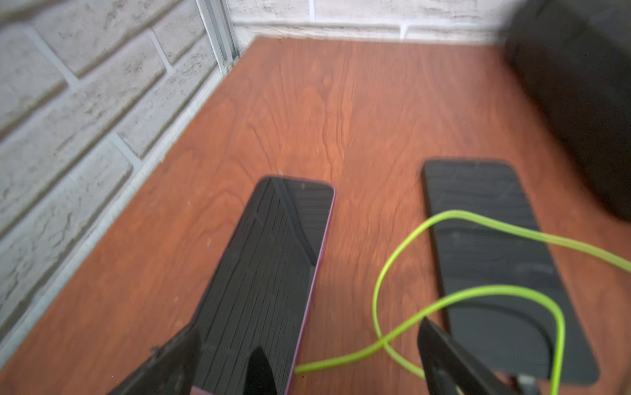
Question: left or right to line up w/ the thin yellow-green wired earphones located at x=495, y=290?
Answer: With the gripper as reference, the thin yellow-green wired earphones located at x=495, y=290 sits to the right.

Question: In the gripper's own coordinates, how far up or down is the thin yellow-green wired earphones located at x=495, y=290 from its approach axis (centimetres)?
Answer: For the arm to point straight at the thin yellow-green wired earphones located at x=495, y=290, its up/down shift in gripper coordinates is 2.1 centimetres down.

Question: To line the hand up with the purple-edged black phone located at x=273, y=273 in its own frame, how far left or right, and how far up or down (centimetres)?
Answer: The alignment correction needed for the purple-edged black phone located at x=273, y=273 in the end effector's frame is 2.7 centimetres to the left and 2.6 centimetres down.

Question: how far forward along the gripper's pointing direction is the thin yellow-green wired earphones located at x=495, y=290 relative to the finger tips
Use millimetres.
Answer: Ignoring sideways offset, the thin yellow-green wired earphones located at x=495, y=290 is ahead of the fingertips along the gripper's pointing direction by 39 millimetres.

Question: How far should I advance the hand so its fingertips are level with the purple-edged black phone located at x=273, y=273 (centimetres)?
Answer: The forward distance from the fingertips along the gripper's axis to the purple-edged black phone located at x=273, y=273 is 5.8 centimetres.

